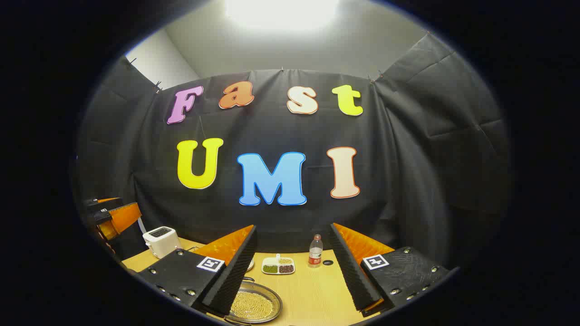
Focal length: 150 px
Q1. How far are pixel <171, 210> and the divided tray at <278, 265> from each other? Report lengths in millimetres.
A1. Around 709 mm.

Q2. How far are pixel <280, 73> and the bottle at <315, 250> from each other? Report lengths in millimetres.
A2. Around 1231 mm.

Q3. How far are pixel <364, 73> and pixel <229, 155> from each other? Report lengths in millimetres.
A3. Around 2033 mm.

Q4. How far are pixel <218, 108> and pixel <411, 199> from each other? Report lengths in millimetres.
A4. Around 1288 mm.

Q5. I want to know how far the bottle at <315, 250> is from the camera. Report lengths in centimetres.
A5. Around 52.9 cm.

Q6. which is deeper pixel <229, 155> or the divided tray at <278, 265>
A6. Pixel <229, 155>.

